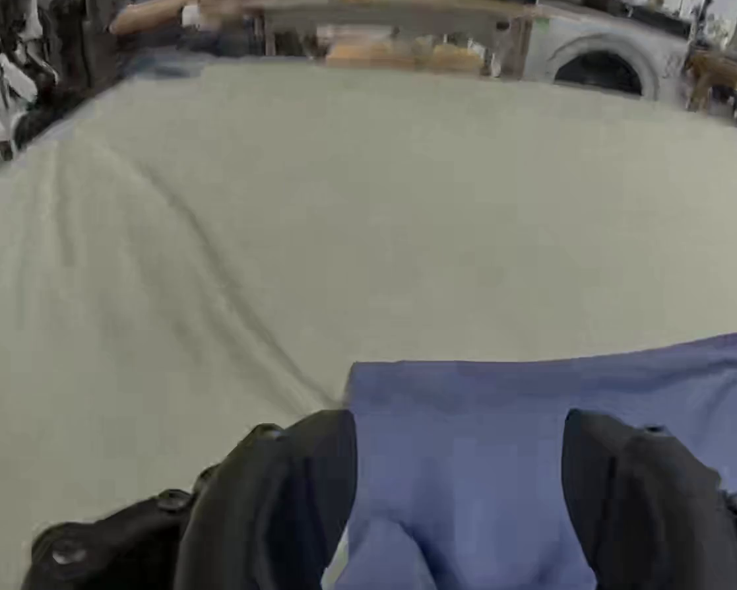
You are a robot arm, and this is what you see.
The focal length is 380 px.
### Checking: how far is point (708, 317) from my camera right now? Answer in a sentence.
From where the picture was taken, point (708, 317) is about 21.9 centimeters away.

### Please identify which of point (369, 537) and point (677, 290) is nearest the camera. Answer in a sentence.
From the camera's viewpoint, the closer of point (369, 537) and point (677, 290) is point (369, 537).

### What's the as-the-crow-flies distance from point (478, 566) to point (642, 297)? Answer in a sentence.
The distance separating point (478, 566) and point (642, 297) is roughly 22.6 centimeters.

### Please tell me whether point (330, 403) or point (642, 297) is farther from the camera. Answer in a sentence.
Of point (330, 403) and point (642, 297), the more distant from the viewpoint is point (642, 297).

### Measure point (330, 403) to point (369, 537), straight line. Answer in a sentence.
A string stretched from point (330, 403) to point (369, 537) would measure 7.3 centimeters.

